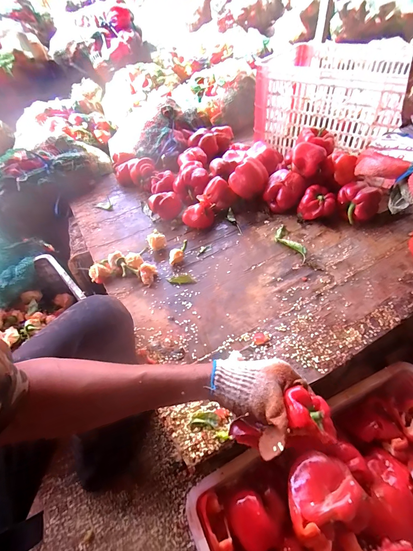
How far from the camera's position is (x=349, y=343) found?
0.54 meters

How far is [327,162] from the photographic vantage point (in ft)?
2.46

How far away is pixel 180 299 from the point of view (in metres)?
0.64

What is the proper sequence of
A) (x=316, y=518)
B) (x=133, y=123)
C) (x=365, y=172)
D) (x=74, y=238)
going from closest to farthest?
(x=316, y=518) < (x=365, y=172) < (x=74, y=238) < (x=133, y=123)

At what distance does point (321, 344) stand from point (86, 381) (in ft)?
1.37

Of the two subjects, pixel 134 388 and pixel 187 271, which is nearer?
pixel 134 388

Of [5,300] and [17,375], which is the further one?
[5,300]

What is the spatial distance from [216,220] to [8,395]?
2.115 feet

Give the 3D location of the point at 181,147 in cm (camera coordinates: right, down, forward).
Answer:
(-9.3, -47.4, 105.2)

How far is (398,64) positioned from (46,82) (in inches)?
56.85

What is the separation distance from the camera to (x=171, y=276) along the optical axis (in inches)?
27.01

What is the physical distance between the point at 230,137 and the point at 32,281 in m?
0.88

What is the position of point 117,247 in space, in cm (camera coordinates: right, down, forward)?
(-24.1, -7.6, 77.4)

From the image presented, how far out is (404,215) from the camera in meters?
0.78

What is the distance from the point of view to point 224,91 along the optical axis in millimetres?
1232

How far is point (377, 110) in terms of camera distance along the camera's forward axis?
0.76 m

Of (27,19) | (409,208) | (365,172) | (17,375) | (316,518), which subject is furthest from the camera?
(27,19)

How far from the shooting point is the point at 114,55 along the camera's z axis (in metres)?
1.38

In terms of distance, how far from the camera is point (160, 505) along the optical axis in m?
0.69

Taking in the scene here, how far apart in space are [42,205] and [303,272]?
85.5 cm

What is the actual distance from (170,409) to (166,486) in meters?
0.38

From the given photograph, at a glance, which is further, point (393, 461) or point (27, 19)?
point (27, 19)

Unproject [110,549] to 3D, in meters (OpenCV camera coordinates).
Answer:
(-0.219, 0.622, 0.646)
